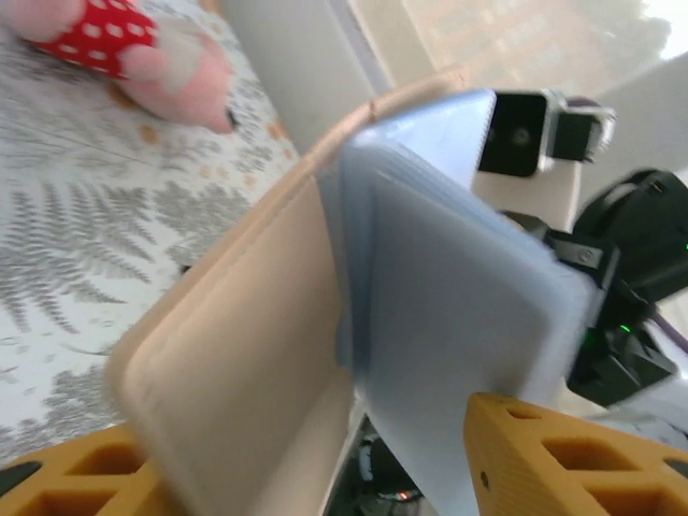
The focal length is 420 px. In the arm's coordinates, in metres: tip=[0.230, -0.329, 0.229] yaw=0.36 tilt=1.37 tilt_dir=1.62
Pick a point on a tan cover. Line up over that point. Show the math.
Tan cover: pixel (247, 366)
Spot straight below the gripper: (348, 415)
Error right in the picture ≈ -0.034 m
Error up in the picture ≈ -0.005 m, after correcting for the viewing angle (in raw pixels, the point is above the landing spot)
Picture right, in the arm's axes = (cos(yaw), sin(yaw)) = (cos(0.36), sin(0.36)) = (0.936, 0.352)
Picture up, in the arm's axes = (-sin(yaw), cos(yaw)) = (-0.352, 0.936)
Move = error right × picture right + error up × picture up = -0.034 × (0.936, 0.352) + (-0.005) × (-0.352, 0.936) = (-0.030, -0.017) m
Goal = tip + move = (0.230, -0.329) + (-0.030, -0.017) = (0.200, -0.346) m
Distance to move = √((-0.030)² + (-0.017)²) = 0.034 m
Lined up before moving (within 0.02 m)? 0.034 ≥ 0.02, so no
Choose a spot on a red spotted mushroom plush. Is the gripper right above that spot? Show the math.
Red spotted mushroom plush: pixel (118, 43)
Spot straight below the gripper: (348, 415)
Error right in the picture ≈ -0.079 m
Error up in the picture ≈ 0.305 m
Picture right, in the arm's axes = (cos(yaw), sin(yaw)) = (cos(0.36), sin(0.36)) = (0.936, 0.352)
Picture up, in the arm's axes = (-sin(yaw), cos(yaw)) = (-0.352, 0.936)
Move = error right × picture right + error up × picture up = -0.079 × (0.936, 0.352) + 0.305 × (-0.352, 0.936) = (-0.181, 0.258) m
Goal = tip + move = (0.230, -0.329) + (-0.181, 0.258) = (0.049, -0.071) m
Distance to move = √((-0.181)² + 0.258²) = 0.315 m
Lined up (within 0.02 m)? 0.315 ≥ 0.02, so no
